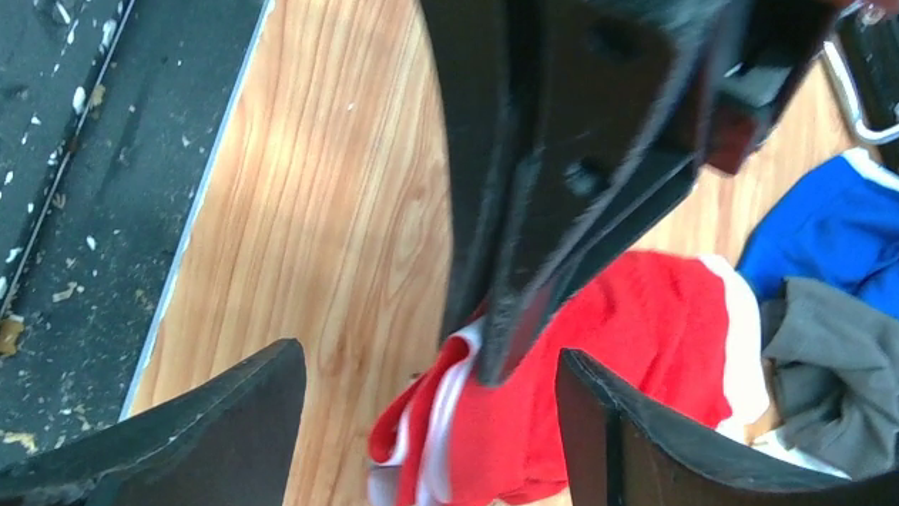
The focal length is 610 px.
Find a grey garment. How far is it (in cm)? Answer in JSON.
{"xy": [864, 367], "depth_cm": 31.1}
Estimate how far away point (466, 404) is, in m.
0.170
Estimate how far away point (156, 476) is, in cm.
7.7
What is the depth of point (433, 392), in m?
0.167
